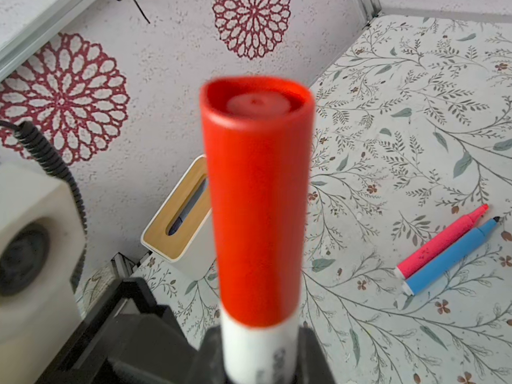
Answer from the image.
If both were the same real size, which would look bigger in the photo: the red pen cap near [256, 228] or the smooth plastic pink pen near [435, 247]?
the red pen cap
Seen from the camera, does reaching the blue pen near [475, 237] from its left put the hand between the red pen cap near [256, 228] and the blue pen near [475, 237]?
yes
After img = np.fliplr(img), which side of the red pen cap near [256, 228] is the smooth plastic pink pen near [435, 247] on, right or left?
left
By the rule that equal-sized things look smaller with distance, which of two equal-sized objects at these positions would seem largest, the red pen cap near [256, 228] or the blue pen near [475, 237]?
the red pen cap
